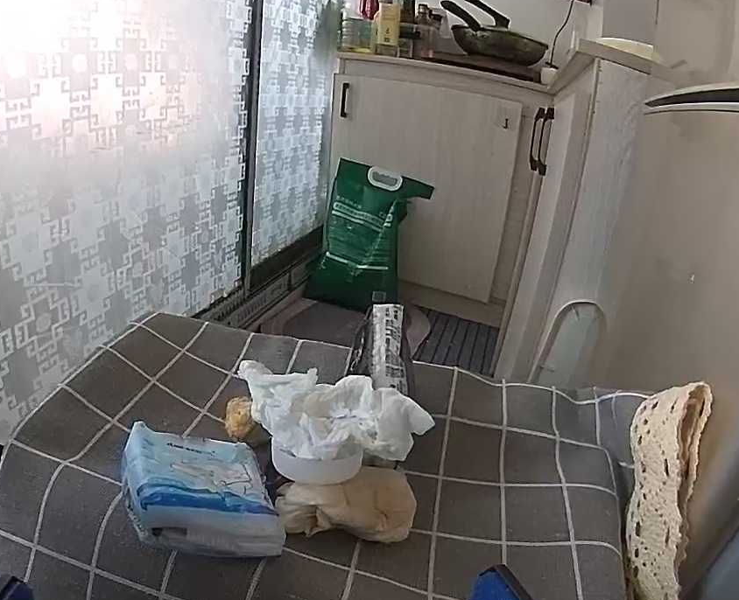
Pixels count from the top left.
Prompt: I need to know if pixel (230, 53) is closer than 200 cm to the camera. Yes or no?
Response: Yes

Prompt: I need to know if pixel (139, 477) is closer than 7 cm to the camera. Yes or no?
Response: No

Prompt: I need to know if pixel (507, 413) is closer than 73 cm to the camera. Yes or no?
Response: Yes

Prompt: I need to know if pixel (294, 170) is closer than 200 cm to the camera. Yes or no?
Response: Yes

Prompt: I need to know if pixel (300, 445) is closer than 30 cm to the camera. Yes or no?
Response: Yes

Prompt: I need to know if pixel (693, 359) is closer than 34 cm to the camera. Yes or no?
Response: Yes

